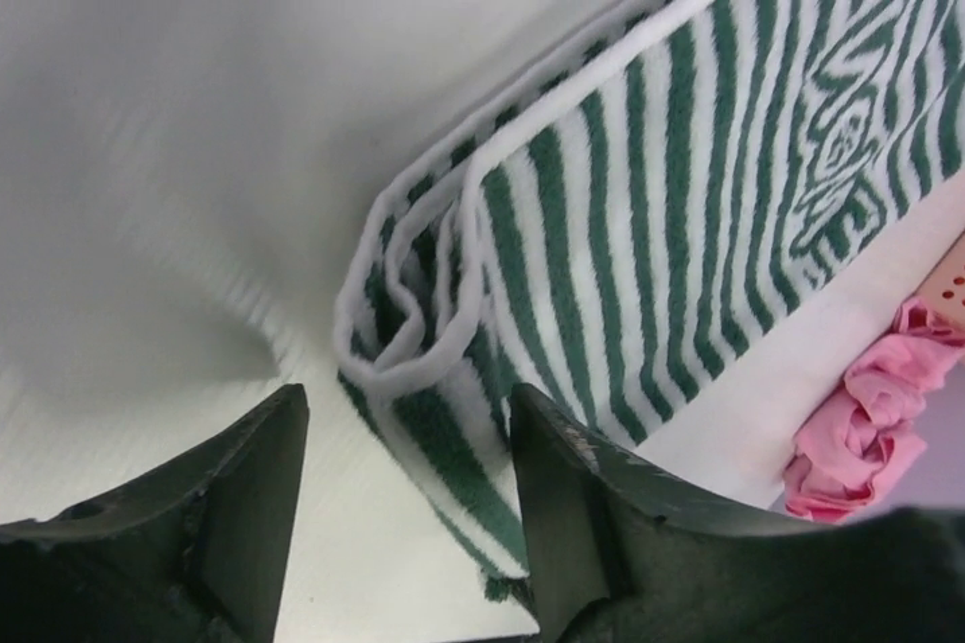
The camera sees the striped towel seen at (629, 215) at a depth of 18.7 centimeters.
The striped towel is positioned to the gripper's right.
